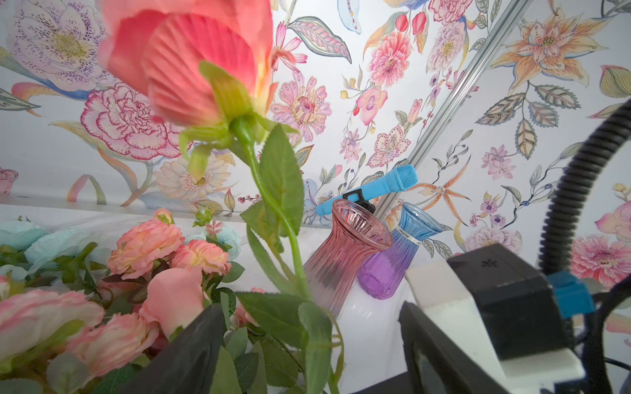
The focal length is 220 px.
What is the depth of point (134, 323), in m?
0.175
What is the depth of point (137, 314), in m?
0.183
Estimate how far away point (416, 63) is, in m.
0.598
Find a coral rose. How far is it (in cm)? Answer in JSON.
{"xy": [154, 238], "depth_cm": 24.7}
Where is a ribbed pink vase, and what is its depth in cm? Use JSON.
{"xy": [360, 235], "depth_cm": 27.9}
